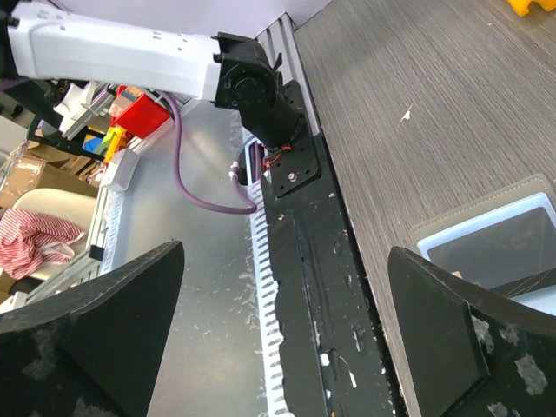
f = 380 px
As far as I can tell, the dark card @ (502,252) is 0.267 m from the camera.
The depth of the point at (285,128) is 0.484 m.
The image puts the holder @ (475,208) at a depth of 0.280 m.
